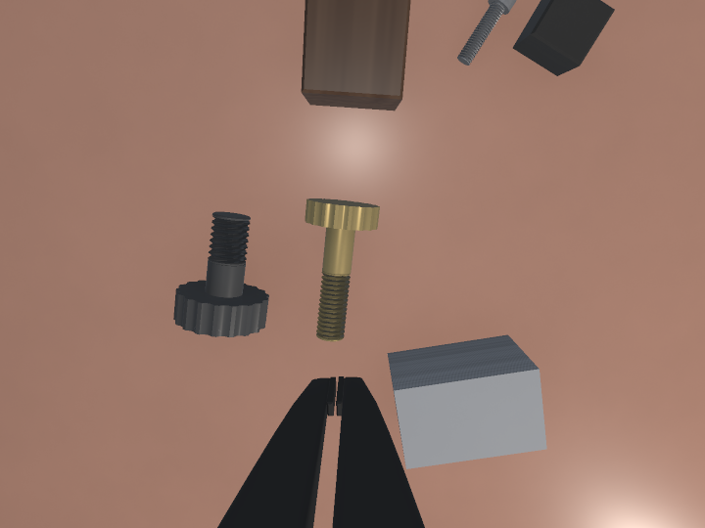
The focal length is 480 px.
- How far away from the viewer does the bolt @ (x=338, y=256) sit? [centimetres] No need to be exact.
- 25 centimetres.
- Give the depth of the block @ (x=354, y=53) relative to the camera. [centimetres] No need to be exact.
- 21 centimetres.
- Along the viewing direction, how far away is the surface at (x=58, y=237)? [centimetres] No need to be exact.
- 27 centimetres.
